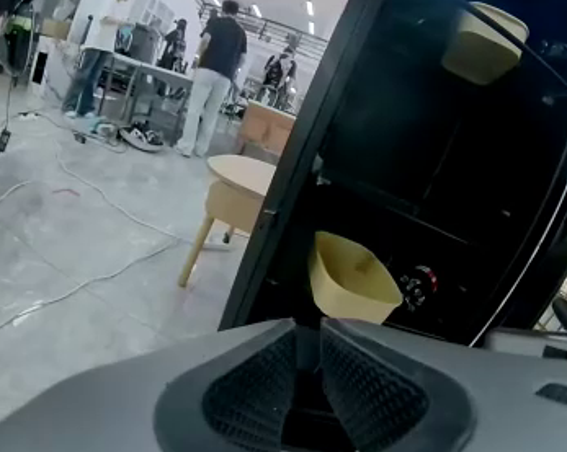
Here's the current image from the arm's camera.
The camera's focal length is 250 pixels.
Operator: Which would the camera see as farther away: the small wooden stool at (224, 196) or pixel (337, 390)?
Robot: The small wooden stool at (224, 196).
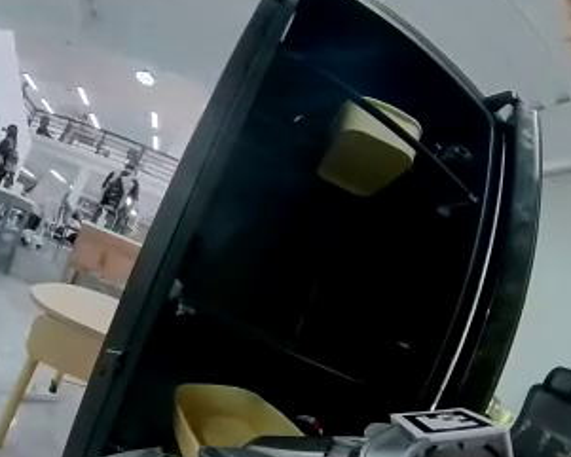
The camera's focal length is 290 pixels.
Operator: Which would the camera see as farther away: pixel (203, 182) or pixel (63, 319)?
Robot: Pixel (63, 319).
